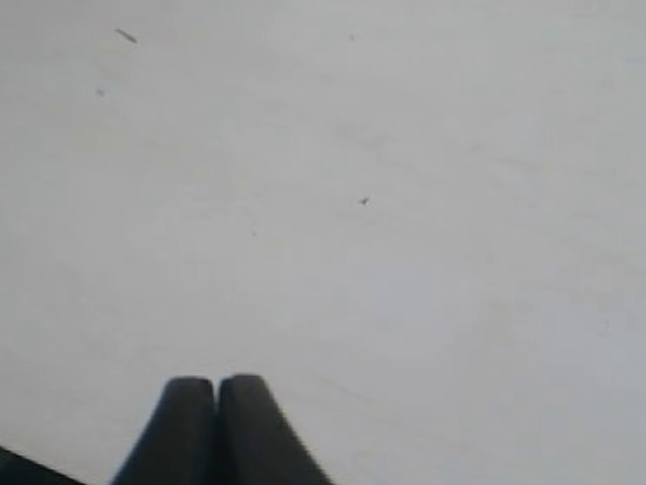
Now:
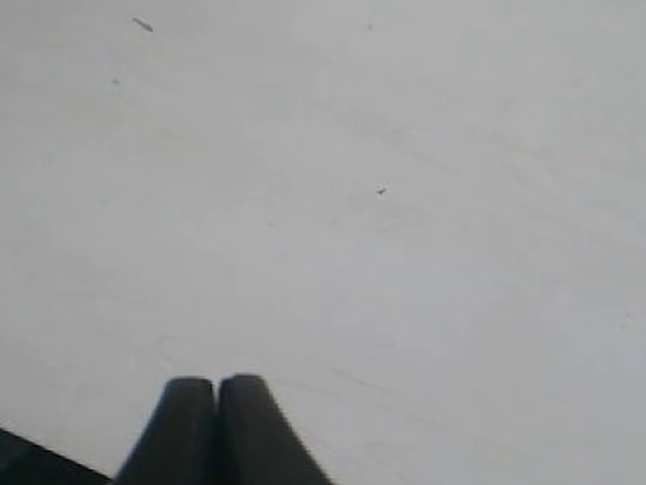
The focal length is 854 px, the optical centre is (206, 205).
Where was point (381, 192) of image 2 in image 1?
[364, 201]
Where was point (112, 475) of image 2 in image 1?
[104, 482]
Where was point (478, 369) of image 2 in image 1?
[461, 377]
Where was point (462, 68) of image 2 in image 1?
[444, 78]
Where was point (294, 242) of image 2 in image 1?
[278, 252]
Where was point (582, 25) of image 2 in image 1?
[561, 35]
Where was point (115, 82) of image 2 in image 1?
[99, 92]
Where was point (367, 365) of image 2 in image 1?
[351, 374]
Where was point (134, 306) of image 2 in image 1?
[119, 317]
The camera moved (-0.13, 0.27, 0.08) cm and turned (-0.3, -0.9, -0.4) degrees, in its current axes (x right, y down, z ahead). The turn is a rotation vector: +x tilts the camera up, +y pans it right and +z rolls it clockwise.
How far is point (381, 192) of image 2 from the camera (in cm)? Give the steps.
Same point in image 1: (364, 201)
Lens distortion: small
With the camera's turn undone = (364, 201) rotated by (0.3, 0.9, 0.4) degrees = (378, 198)
Disparity in y = 198 - 192 = 6 px, too small to triangulate
Depth: about 38.9 cm
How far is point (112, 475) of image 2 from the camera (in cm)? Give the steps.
Same point in image 1: (104, 482)
Lens distortion: small
With the camera's turn undone = (104, 482) rotated by (0.3, 0.9, 0.4) degrees = (116, 476)
Disparity in x = 116 - 112 = 4 px, too small to triangulate
Depth: about 41.1 cm
